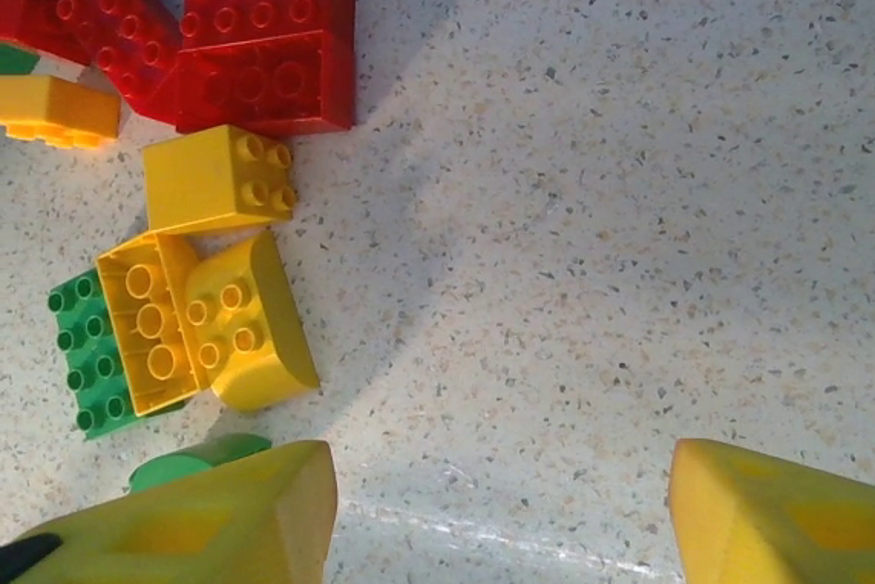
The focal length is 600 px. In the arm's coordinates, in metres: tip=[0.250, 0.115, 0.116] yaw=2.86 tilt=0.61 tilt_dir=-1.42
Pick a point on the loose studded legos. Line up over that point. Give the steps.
Loose studded legos: at (229, 181)
Going straight down, the gripper lands at: (593, 381)
Error right in the picture: about -0.116 m
Error up in the picture: about 0.067 m
Picture right, in the arm's axes = (cos(yaw), sin(yaw)) = (cos(2.86), sin(2.86)) = (-0.961, 0.278)
Picture up, in the arm's axes = (-sin(yaw), cos(yaw)) = (-0.278, -0.961)
Move = error right * picture right + error up * picture up = -0.116 * (-0.961, 0.278) + 0.067 * (-0.278, -0.961) = (0.093, -0.097) m
New position = tip + move = (0.250, 0.115) + (0.093, -0.097) = (0.343, 0.018) m
Distance to move = sqrt(0.093^2 + (-0.097)^2) = 0.134 m
Already lined up (within 0.02 m)? 0.134 >= 0.02, so no
